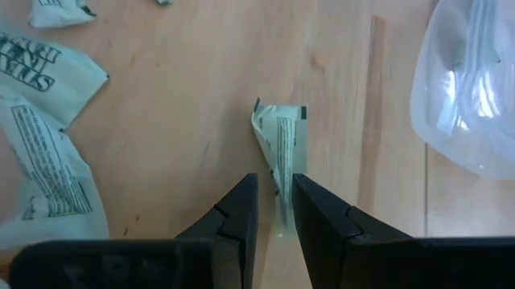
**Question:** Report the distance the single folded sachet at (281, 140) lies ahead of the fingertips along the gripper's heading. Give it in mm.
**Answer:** Around 16 mm forward.

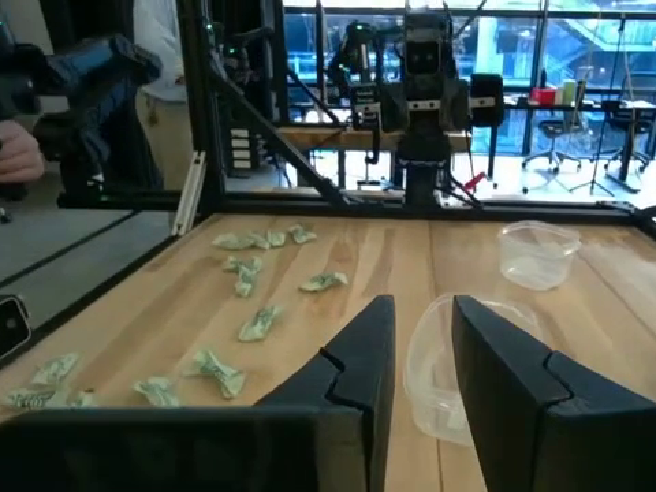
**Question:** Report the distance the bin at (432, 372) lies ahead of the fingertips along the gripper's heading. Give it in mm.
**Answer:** Around 221 mm forward.

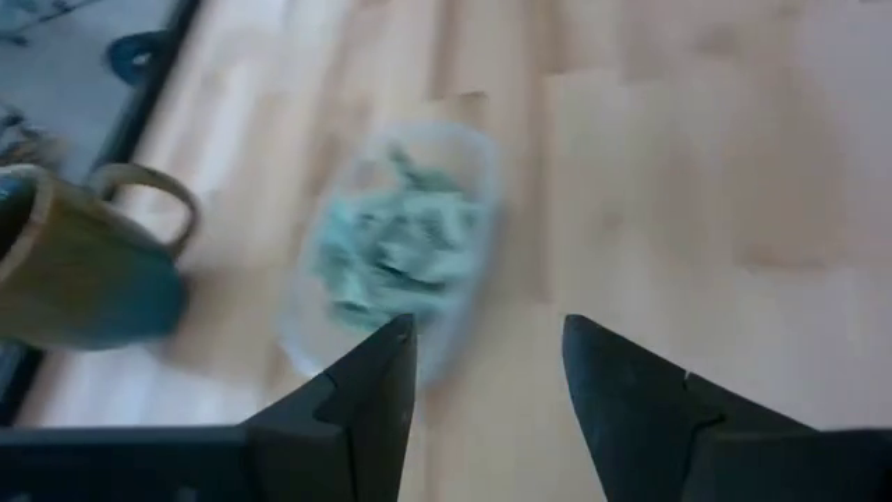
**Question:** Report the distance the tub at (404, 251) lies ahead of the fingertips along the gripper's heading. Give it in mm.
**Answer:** Around 116 mm forward.

